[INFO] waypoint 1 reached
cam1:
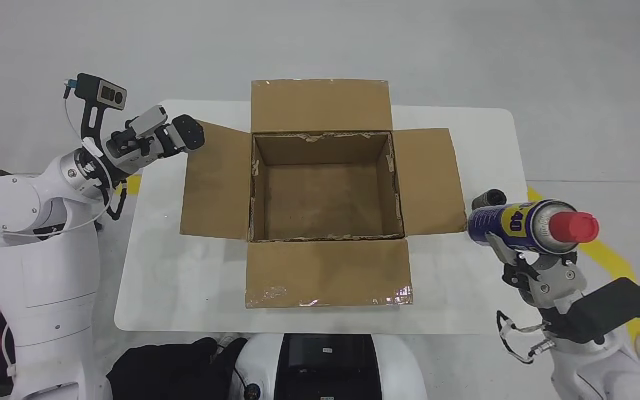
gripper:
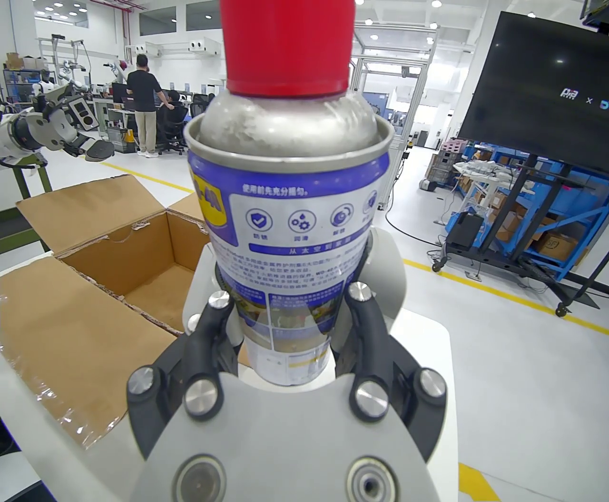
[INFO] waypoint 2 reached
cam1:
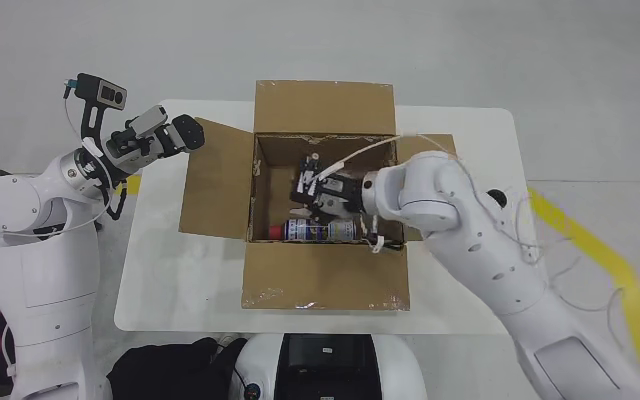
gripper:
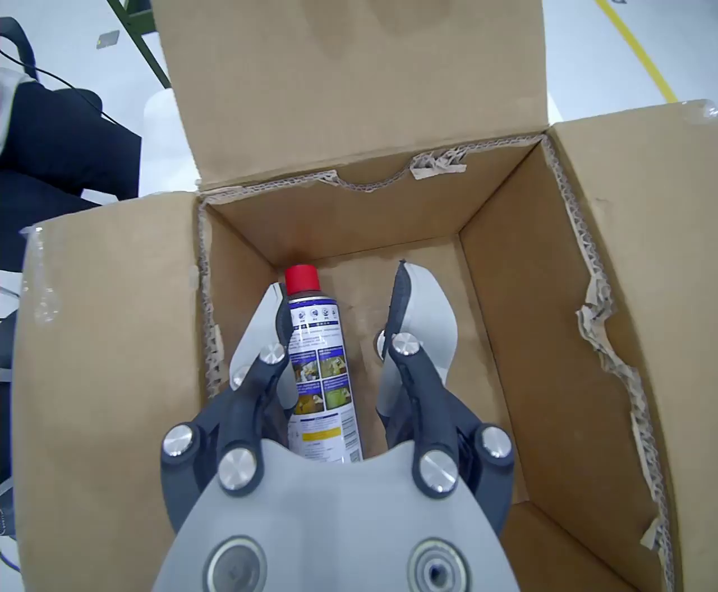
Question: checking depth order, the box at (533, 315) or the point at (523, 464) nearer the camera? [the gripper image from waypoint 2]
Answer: Closer: the box at (533, 315)

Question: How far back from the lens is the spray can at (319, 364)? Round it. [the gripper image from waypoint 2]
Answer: Around 0.2 m.

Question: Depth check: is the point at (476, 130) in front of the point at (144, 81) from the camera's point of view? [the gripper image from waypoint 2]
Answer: yes

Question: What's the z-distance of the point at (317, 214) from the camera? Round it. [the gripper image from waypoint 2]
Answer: Its depth is about 0.2 m.

